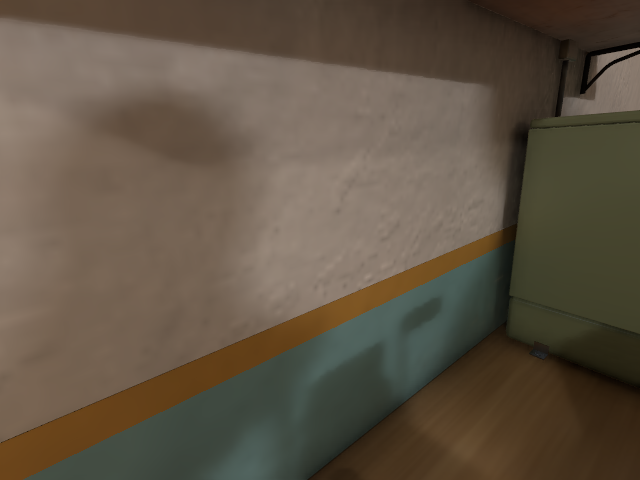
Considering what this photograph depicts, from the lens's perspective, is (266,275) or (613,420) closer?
(266,275)

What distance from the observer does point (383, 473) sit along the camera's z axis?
30.2 cm

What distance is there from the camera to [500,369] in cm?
42.9

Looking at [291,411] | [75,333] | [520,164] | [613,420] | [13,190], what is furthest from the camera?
[520,164]

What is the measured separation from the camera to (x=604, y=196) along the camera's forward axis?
1.209 ft

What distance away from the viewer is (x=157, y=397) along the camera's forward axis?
0.655ft

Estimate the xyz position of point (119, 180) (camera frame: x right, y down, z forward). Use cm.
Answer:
(-10.2, -3.0, 16.7)

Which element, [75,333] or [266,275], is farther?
[266,275]

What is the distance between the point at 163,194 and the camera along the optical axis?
181 mm

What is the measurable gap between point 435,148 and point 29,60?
1.010 ft

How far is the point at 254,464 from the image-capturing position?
10.19 inches

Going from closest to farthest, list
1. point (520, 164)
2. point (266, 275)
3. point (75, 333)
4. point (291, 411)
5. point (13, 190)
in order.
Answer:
point (13, 190) < point (75, 333) < point (266, 275) < point (291, 411) < point (520, 164)

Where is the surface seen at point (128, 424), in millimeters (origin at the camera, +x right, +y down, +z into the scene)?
(-112, 108, 192)

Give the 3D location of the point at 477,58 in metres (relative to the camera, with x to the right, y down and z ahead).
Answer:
(0.167, -0.193, 0.347)

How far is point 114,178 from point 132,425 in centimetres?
14.4

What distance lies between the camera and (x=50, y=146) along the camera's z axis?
148 millimetres

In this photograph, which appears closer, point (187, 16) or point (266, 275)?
point (187, 16)

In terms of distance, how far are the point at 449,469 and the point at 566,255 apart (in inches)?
11.42

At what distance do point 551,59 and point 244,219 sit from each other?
51.4 centimetres

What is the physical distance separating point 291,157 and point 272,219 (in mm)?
45

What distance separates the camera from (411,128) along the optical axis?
302mm

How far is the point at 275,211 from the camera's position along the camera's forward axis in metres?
0.228

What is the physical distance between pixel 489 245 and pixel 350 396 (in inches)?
11.12
